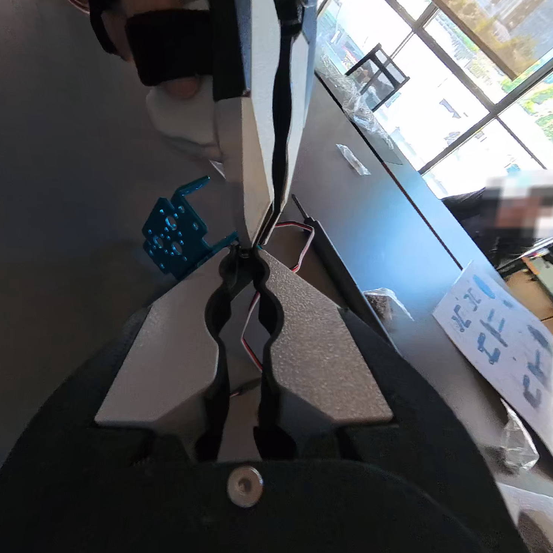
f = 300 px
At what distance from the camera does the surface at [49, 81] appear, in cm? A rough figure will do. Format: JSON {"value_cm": 20}
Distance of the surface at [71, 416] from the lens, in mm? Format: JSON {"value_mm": 61}
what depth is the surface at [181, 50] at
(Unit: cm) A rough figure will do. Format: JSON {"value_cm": 11}
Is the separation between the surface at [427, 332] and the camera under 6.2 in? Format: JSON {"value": false}
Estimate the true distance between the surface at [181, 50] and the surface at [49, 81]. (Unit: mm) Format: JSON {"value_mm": 165}
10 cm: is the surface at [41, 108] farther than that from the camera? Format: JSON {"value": true}
